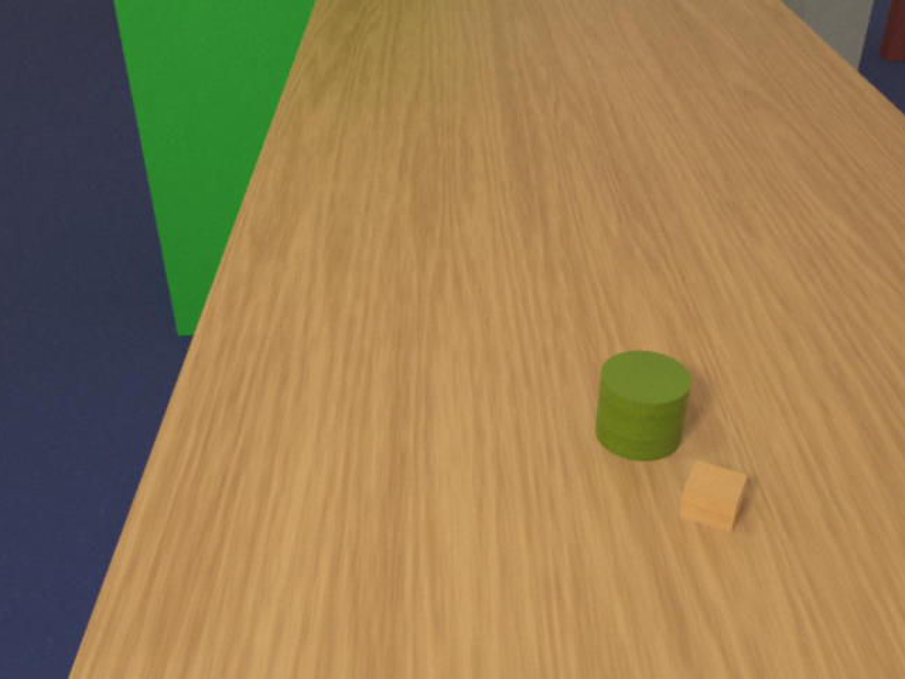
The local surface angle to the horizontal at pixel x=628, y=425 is 90°.
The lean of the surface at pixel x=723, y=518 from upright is 0°.
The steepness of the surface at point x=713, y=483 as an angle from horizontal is 0°.
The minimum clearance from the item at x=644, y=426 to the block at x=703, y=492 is 2 cm.
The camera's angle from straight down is 56°.
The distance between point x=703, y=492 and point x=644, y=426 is 4 cm.
